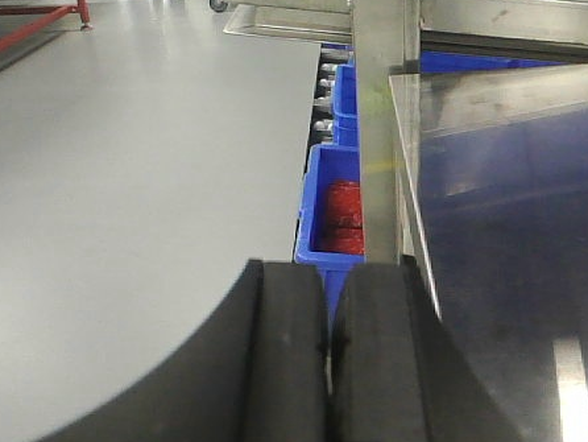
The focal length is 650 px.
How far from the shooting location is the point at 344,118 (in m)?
1.209

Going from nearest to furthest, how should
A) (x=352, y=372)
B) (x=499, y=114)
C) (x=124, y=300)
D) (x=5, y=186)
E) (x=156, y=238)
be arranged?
(x=352, y=372)
(x=499, y=114)
(x=124, y=300)
(x=156, y=238)
(x=5, y=186)

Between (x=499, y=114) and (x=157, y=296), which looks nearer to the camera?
(x=499, y=114)

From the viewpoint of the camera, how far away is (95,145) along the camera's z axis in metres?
2.294

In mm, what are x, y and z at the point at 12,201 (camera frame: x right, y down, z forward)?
(-841, -62, 1990)

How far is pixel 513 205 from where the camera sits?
396 millimetres

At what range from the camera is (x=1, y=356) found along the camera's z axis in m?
1.415

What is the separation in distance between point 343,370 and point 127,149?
2.260 metres

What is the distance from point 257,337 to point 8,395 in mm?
1377

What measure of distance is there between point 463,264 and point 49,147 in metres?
2.193

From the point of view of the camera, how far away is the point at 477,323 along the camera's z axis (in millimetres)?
305

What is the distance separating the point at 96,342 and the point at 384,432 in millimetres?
1442

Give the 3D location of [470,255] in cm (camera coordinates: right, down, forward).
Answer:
(9.5, 1.8, 35.4)

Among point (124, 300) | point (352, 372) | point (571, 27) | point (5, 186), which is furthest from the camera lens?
point (5, 186)

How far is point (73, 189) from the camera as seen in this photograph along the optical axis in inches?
79.78

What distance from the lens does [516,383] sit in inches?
10.69

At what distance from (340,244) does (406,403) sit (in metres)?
0.955

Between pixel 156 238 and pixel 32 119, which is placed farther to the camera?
pixel 32 119

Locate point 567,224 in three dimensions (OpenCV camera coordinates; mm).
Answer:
(157, 2, 374)

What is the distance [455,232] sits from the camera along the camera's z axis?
373 millimetres

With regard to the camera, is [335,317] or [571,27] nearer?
[335,317]

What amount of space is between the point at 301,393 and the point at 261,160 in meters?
2.060

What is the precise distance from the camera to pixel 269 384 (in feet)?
0.284
